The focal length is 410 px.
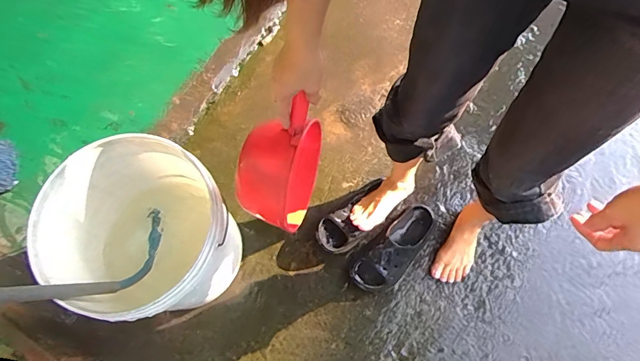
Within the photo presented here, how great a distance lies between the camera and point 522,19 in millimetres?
499

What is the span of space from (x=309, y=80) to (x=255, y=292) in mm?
618

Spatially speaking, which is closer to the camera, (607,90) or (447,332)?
(607,90)

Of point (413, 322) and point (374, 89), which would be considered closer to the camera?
point (413, 322)

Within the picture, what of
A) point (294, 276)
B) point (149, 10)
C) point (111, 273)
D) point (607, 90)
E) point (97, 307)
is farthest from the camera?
point (149, 10)

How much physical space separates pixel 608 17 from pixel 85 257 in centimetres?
90.3

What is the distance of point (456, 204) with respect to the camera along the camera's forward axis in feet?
3.412

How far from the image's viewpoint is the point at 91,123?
100.9 cm

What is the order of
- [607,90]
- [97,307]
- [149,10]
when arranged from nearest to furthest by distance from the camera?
[607,90] < [97,307] < [149,10]

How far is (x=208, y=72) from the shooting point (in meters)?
1.146

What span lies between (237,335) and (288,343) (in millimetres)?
118

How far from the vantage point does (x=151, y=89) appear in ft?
3.581

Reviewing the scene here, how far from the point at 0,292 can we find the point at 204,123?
25.93 inches

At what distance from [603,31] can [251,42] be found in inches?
37.75

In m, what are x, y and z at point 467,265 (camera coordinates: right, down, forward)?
(0.350, 0.200, 0.964)

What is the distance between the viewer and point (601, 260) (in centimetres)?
98.4

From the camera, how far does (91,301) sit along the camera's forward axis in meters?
0.687

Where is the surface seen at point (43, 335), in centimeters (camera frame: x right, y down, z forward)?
(-54.8, 30.6, 80.8)

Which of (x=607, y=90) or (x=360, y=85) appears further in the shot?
(x=360, y=85)

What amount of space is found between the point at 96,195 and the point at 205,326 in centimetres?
37.9

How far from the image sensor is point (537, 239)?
998 mm

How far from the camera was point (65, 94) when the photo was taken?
3.317 feet

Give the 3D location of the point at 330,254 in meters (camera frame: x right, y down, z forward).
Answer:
(0.025, 0.178, 0.987)
